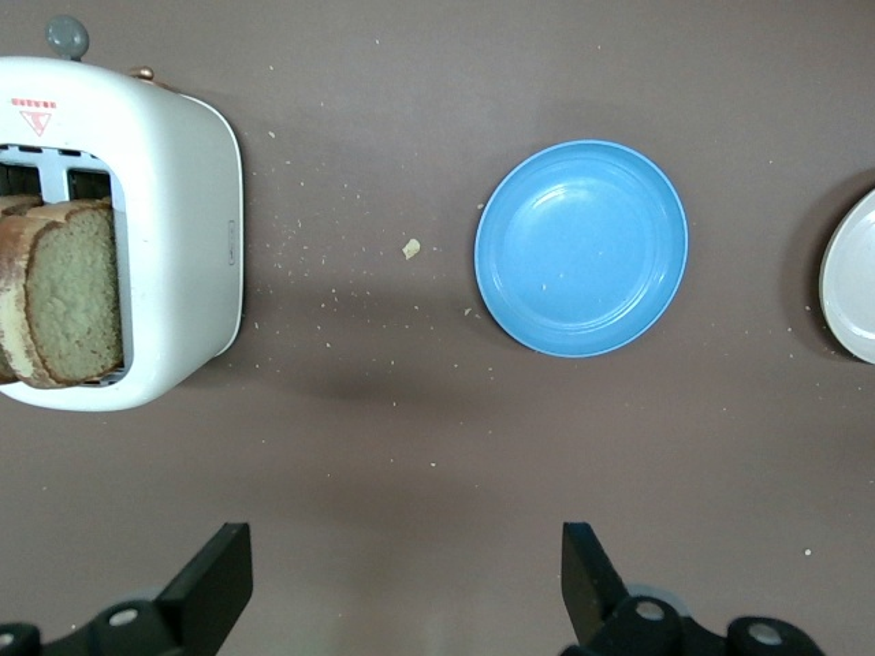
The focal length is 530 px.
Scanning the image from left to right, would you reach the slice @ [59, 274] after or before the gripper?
before

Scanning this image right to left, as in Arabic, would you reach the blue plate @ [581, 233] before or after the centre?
before

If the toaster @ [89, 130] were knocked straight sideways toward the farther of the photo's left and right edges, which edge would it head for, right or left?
right

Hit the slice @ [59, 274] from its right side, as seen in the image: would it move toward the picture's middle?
no

